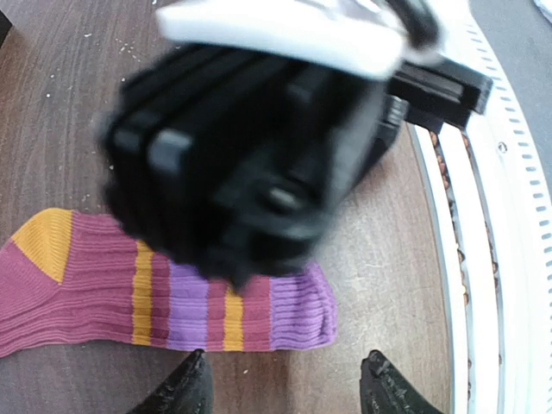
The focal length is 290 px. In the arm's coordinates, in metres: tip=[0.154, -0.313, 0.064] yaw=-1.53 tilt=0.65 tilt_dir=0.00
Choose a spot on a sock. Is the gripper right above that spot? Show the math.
Sock: at (79, 282)
Where the gripper would land: (283, 338)
Offset right in the picture ≈ -0.125 m
Offset up in the picture ≈ 0.023 m
Picture right, in the arm's axes = (cos(yaw), sin(yaw)) = (cos(-1.53), sin(-1.53)) = (0.041, -0.999)
Picture up, in the arm's axes = (-sin(yaw), cos(yaw)) = (0.999, 0.041)
Move = offset right × picture right + offset up × picture up = -0.125 × (0.041, -0.999) + 0.023 × (0.999, 0.041) = (0.018, 0.126) m
Target = tip + move = (0.154, -0.313) + (0.018, 0.126) = (0.172, -0.187) m
Distance to move = √(0.018² + 0.126²) = 0.127 m
Lined up (within 0.02 m)? 0.127 ≥ 0.02, so no
